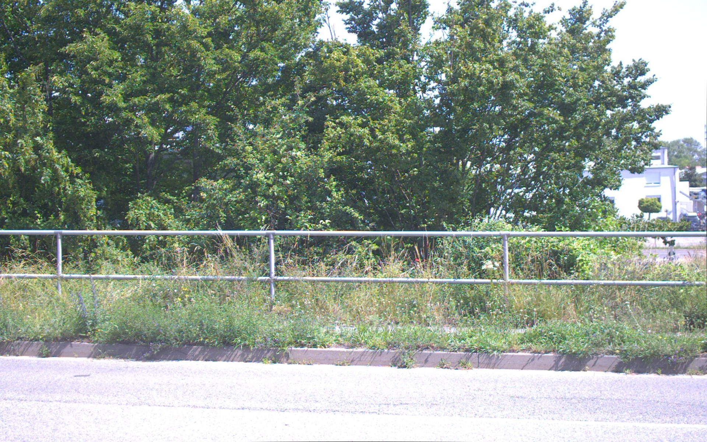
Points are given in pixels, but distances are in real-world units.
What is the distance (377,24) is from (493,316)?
5543mm

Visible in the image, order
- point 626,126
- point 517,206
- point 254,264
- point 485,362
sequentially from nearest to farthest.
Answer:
point 485,362 → point 254,264 → point 626,126 → point 517,206

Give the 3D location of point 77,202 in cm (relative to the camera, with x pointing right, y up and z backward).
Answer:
(-404, 21, -1865)

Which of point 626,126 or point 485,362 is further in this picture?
point 626,126

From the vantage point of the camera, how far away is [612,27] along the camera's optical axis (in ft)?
64.1

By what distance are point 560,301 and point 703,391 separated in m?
4.53

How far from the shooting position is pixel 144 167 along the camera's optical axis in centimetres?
2237

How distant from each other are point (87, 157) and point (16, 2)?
303 centimetres

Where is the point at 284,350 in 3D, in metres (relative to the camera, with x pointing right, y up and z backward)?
(-0.69, -1.39, -13.11)

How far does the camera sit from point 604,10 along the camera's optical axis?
777 inches

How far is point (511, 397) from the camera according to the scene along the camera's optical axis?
10379 mm

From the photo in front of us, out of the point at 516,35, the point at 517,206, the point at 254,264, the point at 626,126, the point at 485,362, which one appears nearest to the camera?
the point at 485,362

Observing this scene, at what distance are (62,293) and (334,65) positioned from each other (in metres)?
5.23

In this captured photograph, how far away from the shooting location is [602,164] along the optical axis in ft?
61.2

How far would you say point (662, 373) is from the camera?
1220 cm

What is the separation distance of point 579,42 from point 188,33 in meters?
6.03

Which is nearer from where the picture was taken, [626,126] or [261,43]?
[626,126]

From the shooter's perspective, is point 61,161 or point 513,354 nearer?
point 513,354

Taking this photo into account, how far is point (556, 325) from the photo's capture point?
42.3ft

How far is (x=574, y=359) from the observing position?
1242cm

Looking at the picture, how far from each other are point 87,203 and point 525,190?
21.8 ft

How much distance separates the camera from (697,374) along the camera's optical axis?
12129 mm

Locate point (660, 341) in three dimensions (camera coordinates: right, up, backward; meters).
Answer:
(3.00, -1.20, -12.22)
